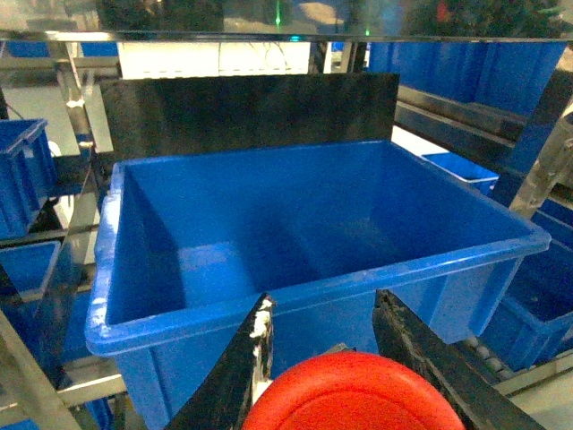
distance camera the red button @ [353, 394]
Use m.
approx. 0.064m
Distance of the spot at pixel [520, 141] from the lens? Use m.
approx. 0.588m
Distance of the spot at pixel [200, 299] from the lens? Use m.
approx. 0.534m
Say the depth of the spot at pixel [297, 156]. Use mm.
approx. 620mm
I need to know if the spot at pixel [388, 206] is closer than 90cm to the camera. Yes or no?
yes
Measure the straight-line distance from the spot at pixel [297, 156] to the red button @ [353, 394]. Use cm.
approx. 57.5cm
